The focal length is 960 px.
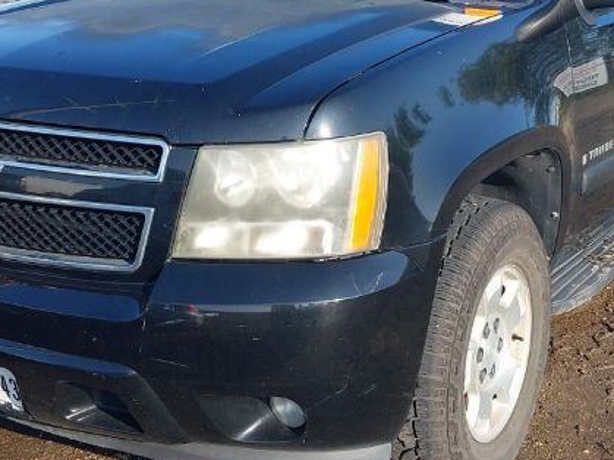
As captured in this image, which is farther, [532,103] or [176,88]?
[532,103]

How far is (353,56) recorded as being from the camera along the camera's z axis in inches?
93.5

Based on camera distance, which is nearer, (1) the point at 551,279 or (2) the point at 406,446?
(2) the point at 406,446

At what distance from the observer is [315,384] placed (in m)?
2.20

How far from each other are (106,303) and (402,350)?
697 mm

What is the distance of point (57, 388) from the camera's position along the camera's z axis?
2.36 m

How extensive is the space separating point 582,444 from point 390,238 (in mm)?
1370

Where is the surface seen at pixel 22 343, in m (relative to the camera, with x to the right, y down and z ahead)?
(-0.69, 0.27, 2.33)

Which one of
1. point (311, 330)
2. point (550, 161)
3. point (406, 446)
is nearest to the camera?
point (311, 330)

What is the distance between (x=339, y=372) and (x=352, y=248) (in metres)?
0.28

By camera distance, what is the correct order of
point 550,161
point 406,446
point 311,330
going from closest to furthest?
point 311,330, point 406,446, point 550,161

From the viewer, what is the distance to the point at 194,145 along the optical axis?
2.16 meters

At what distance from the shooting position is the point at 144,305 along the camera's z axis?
7.16ft

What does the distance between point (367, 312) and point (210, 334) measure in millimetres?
354

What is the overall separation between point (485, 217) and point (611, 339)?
170 cm

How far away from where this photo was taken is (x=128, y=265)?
7.32 feet

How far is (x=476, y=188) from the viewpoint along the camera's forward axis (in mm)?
2738

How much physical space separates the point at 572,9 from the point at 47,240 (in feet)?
6.19

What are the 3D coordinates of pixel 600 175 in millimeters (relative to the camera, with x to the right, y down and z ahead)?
(1053, -199, 3458)

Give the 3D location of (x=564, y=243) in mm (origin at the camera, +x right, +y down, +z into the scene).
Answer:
(893, 46, 3353)

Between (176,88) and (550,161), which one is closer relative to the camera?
(176,88)

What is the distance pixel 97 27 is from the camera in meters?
2.80

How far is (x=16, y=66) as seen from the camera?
2444mm
